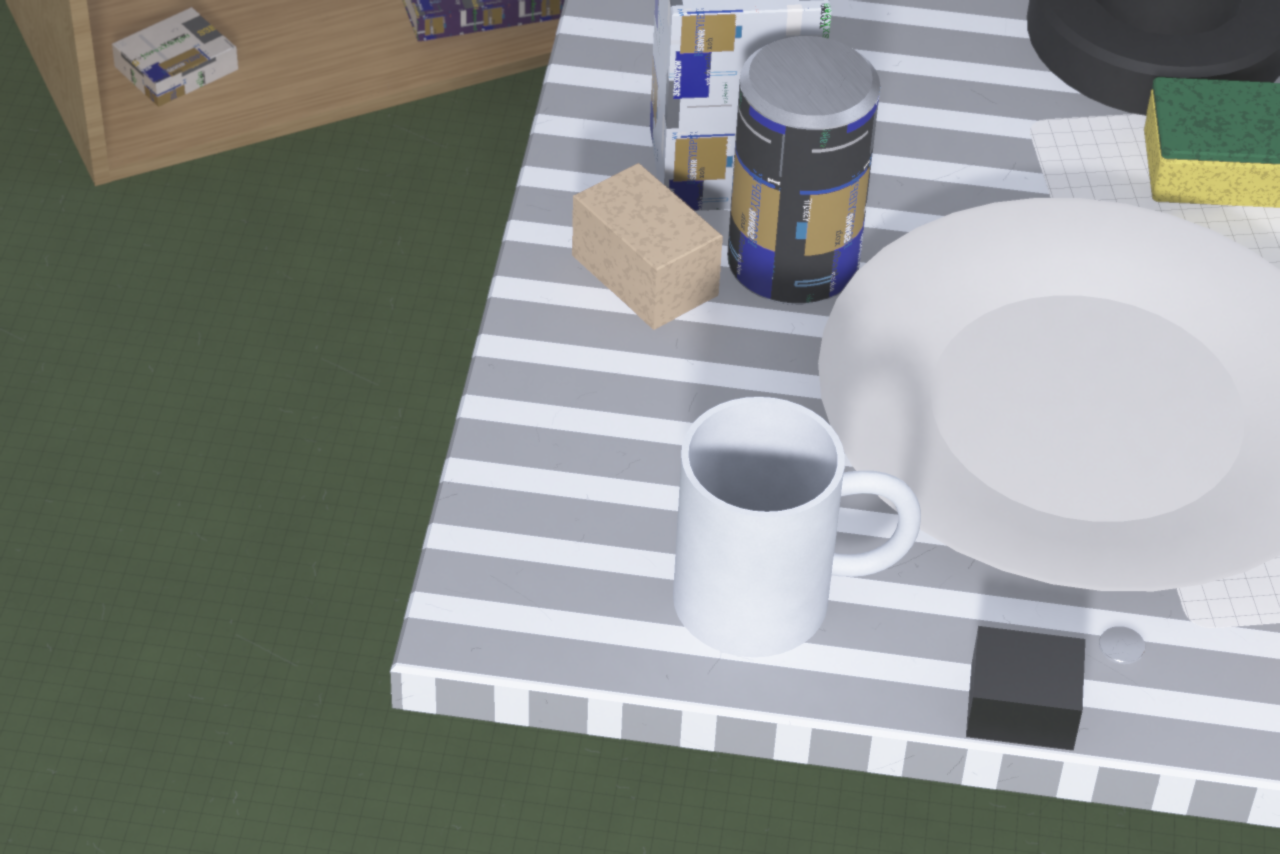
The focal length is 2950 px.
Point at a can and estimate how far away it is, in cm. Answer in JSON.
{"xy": [801, 169], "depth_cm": 138.3}
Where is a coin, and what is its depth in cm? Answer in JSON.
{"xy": [1122, 645], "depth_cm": 130.8}
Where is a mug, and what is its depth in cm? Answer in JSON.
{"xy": [776, 555], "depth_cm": 125.0}
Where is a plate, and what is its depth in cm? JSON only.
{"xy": [1069, 391], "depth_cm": 141.2}
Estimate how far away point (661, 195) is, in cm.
144.3
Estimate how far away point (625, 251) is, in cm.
142.4
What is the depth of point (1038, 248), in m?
1.47
